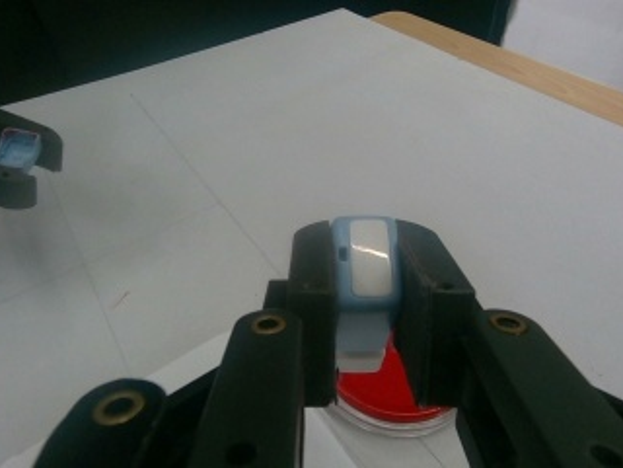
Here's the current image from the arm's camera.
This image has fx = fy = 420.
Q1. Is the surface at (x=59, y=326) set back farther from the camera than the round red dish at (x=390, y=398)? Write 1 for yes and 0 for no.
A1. 1

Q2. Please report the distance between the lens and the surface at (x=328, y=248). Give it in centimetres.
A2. 9.0 centimetres.

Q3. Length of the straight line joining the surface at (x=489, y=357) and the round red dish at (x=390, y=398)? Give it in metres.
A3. 0.126 metres.

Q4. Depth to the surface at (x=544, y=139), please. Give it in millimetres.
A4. 323 millimetres.

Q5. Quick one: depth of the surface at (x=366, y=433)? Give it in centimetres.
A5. 18.1 centimetres.

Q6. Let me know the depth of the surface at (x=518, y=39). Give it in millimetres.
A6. 1490 millimetres.

